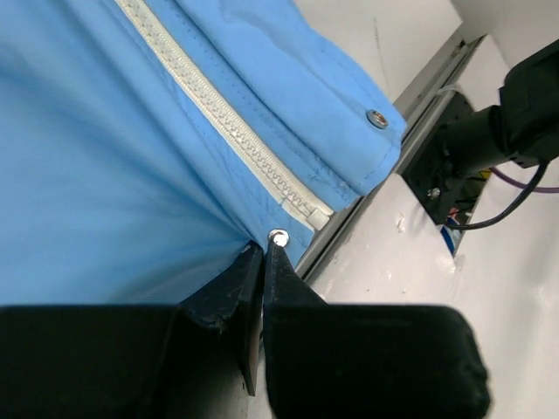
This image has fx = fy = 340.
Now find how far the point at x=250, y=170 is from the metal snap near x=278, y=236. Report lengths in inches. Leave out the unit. 1.4
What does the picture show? A dark gripper is at a piece of blue fabric with a whitish zipper and metal snaps, over a white surface with a metal rail and a black device with cables to the right.
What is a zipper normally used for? Fastening fabric edges together
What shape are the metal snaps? The metal snaps are round.
